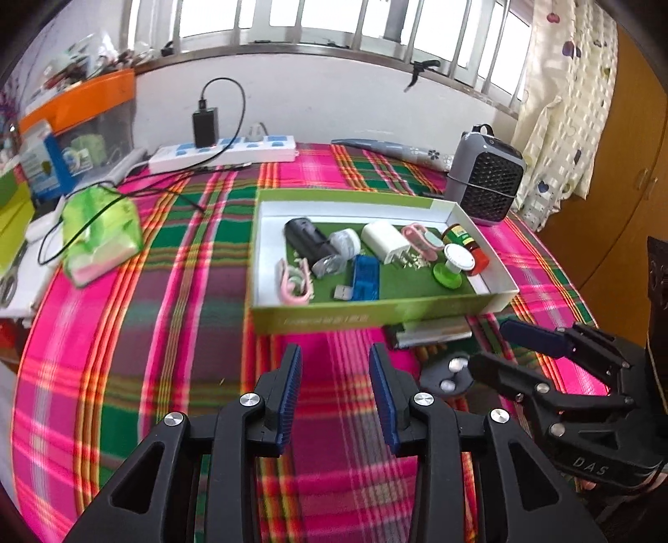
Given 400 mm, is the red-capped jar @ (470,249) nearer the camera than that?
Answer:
yes
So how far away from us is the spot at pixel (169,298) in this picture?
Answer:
184 mm
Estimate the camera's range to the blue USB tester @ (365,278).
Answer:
208 mm
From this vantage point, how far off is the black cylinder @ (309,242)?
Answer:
217 mm
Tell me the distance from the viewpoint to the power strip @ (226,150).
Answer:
340 mm
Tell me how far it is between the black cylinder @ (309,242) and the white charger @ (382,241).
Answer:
69 mm
